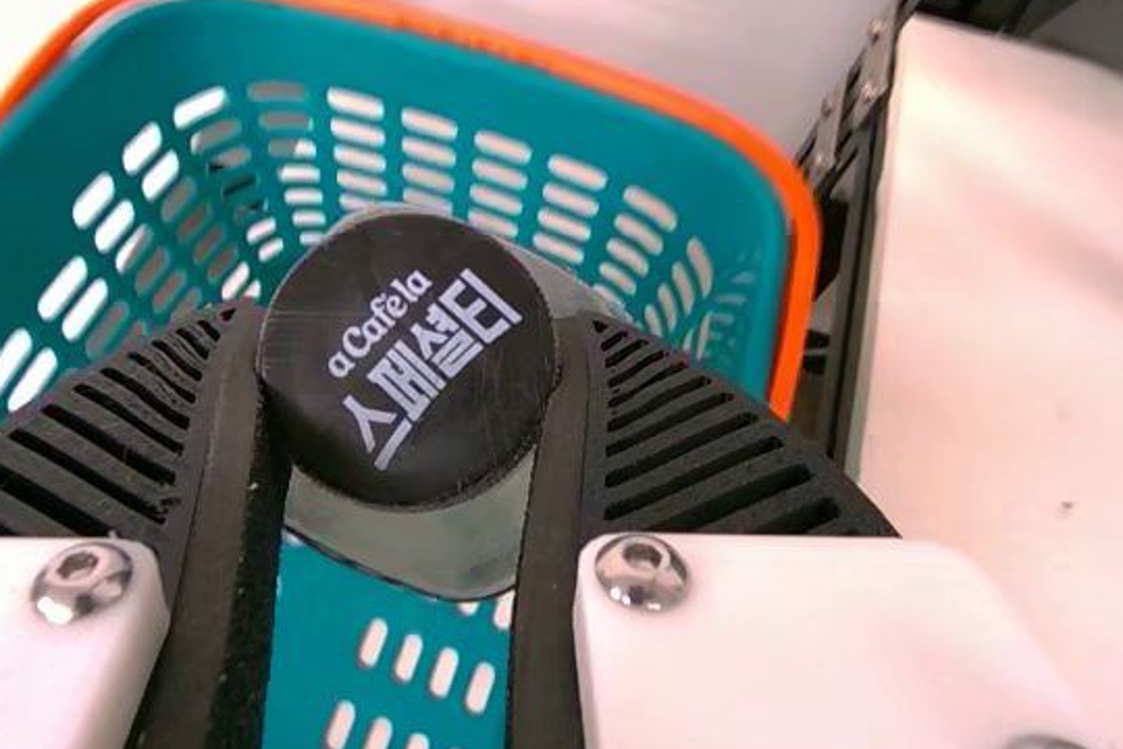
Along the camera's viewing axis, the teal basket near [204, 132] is 36 cm out.
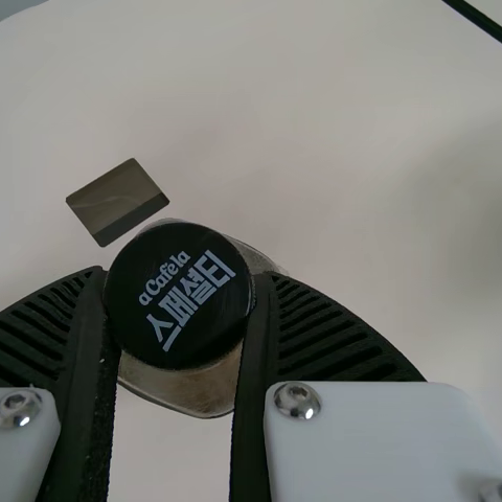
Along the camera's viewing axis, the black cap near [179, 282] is 10 cm out.
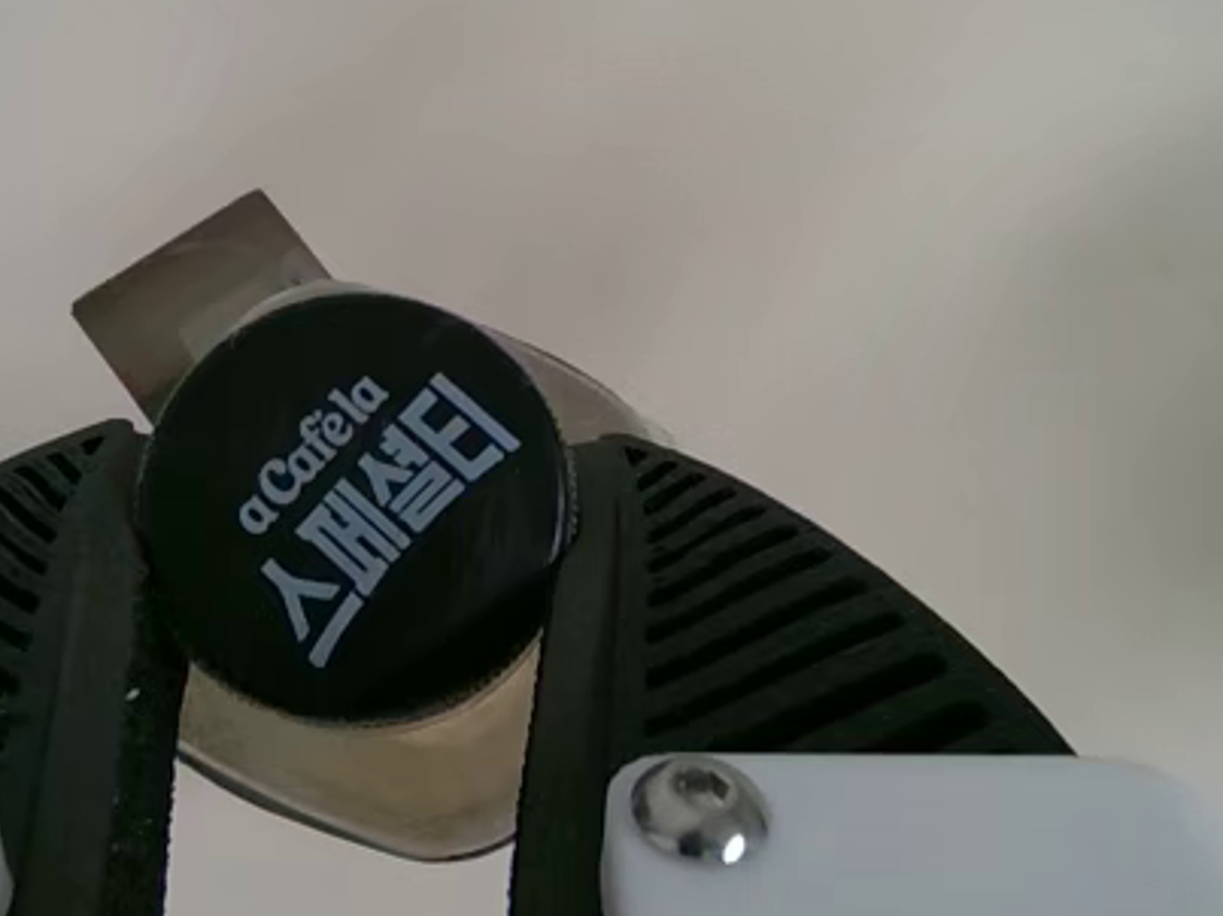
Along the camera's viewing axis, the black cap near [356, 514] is 10 cm out.
